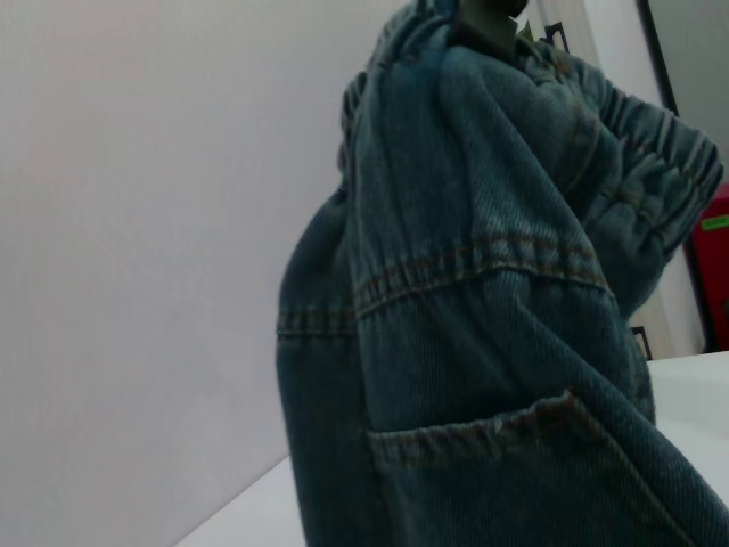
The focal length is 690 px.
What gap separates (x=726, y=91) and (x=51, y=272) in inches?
110.65

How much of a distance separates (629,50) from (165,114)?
7.584 ft

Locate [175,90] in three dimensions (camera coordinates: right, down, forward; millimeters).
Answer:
(-156, -161, 603)

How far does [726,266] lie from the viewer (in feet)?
7.14

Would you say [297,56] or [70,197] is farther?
[297,56]

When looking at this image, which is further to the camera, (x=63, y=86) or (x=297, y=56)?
(x=297, y=56)

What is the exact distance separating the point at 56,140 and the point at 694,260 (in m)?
2.16

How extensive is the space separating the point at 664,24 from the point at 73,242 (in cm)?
288.7

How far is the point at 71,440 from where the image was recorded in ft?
1.55

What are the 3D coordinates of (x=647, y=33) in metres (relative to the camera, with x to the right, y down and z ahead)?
(1.161, -0.974, 2.803)

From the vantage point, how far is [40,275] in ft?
1.56

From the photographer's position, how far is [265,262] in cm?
65.7

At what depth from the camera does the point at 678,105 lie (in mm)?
2821

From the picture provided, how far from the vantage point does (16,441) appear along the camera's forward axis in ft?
1.46

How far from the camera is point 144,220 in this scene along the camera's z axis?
55.3cm

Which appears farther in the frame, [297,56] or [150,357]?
[297,56]

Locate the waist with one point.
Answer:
(638, 149)

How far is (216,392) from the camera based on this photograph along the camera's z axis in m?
0.58
